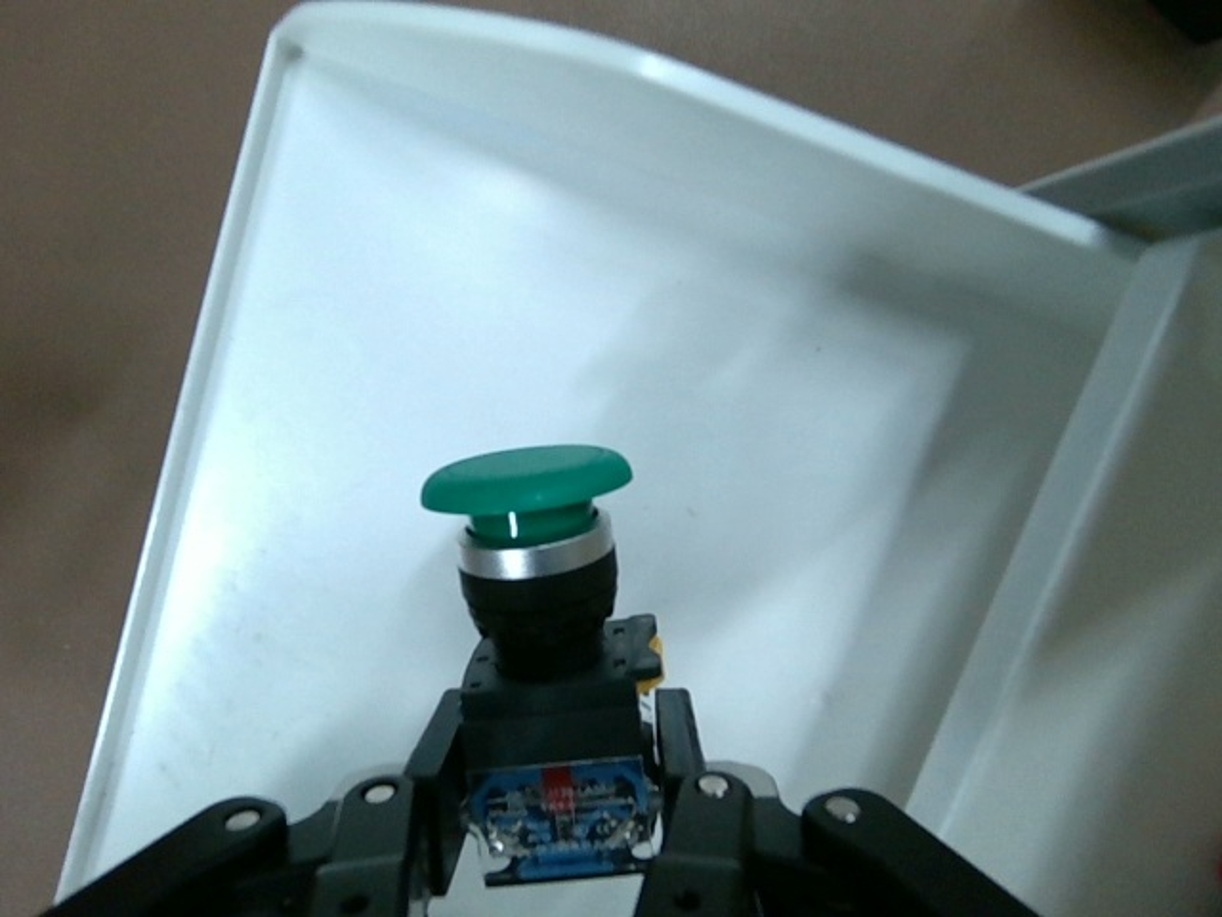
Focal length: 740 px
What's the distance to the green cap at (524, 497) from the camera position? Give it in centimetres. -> roughly 12.8 centimetres
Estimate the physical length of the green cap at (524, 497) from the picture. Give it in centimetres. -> roughly 3.5 centimetres
